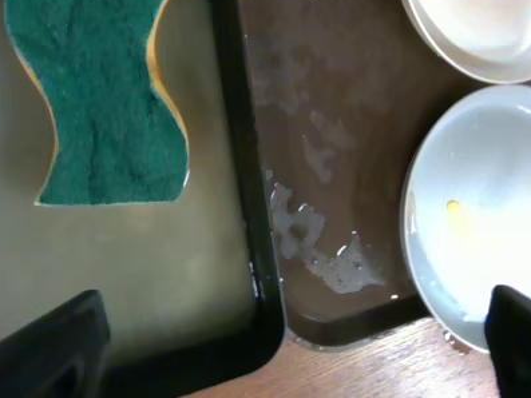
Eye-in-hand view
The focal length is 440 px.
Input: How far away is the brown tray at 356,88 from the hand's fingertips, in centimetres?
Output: 20.6 centimetres
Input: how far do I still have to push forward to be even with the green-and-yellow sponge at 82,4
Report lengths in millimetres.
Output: 138 millimetres
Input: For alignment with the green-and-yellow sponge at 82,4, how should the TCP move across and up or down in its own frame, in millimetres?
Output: left by 99 millimetres, then up by 48 millimetres
